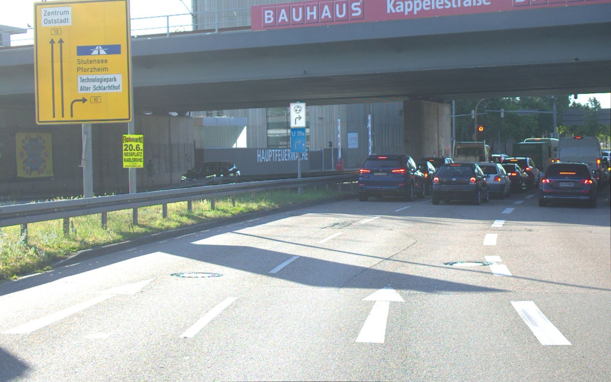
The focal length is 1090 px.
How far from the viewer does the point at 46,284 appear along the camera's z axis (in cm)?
1367

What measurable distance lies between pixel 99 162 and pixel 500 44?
3151cm

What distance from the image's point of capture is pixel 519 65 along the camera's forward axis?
42.5 metres

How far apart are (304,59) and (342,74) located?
1.81m

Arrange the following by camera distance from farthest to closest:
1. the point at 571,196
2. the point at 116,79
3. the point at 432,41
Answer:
the point at 432,41 > the point at 571,196 > the point at 116,79

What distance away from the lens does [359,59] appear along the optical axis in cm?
4481

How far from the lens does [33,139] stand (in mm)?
59531

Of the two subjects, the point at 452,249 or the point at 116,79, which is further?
the point at 116,79

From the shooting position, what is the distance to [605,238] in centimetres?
2226

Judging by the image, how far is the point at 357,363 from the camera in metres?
8.73

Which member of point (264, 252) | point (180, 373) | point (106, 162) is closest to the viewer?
point (180, 373)

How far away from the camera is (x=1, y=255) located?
15.9m

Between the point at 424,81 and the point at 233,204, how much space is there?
24.3 meters

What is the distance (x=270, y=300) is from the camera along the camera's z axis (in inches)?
486

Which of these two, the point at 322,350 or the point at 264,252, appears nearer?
the point at 322,350

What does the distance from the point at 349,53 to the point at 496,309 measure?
34060 mm

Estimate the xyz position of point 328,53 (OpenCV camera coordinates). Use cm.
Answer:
(106, -554, 4551)

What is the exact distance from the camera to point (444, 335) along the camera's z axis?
1005 cm

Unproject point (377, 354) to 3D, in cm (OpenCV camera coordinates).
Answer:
(62, 138, 903)

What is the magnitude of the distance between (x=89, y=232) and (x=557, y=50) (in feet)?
83.7

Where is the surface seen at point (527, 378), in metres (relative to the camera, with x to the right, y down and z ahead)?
(1.66, 1.41, 8.09)

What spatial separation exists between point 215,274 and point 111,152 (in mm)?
53458

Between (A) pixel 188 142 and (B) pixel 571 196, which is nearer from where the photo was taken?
(B) pixel 571 196
